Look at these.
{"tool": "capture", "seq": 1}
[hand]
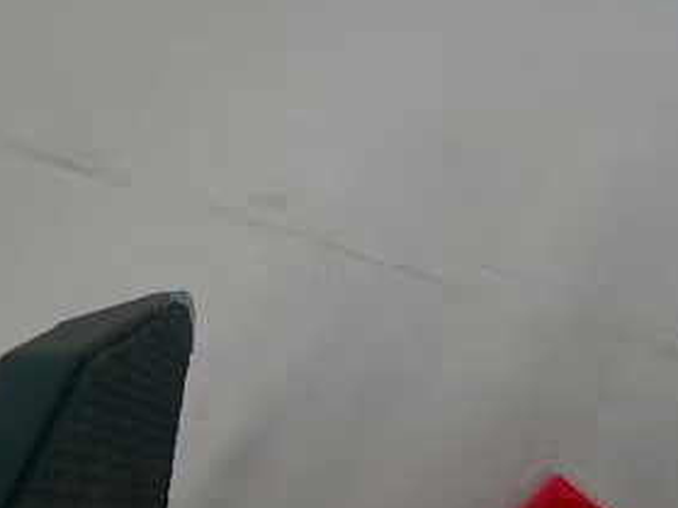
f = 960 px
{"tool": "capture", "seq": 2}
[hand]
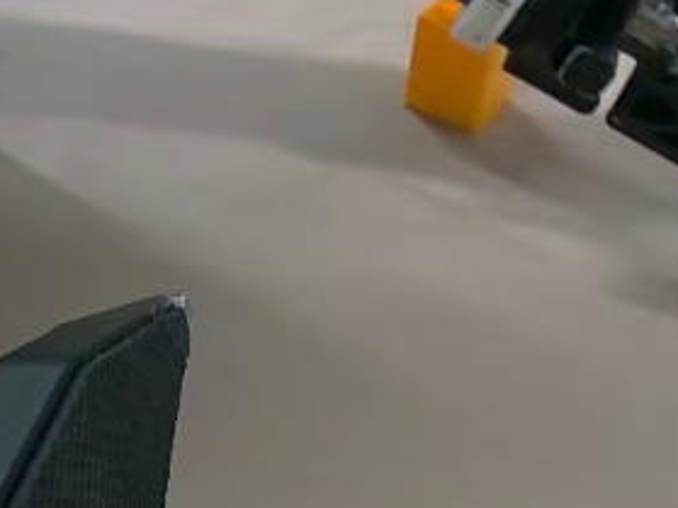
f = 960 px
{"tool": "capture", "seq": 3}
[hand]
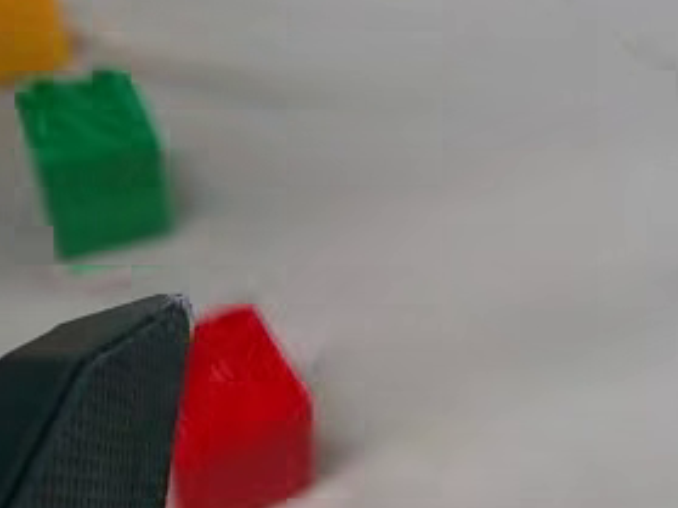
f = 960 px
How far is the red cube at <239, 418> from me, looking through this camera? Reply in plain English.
Approximately 185 millimetres.
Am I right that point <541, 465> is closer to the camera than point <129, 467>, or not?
No
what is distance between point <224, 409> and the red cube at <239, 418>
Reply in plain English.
It's about 4 millimetres.
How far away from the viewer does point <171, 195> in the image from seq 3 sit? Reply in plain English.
283 millimetres from the camera.
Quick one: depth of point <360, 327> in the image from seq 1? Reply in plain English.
That's 205 millimetres.
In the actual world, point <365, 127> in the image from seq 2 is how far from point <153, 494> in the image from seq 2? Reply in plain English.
Best guess: 250 millimetres.
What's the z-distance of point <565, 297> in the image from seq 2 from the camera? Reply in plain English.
Around 278 millimetres.
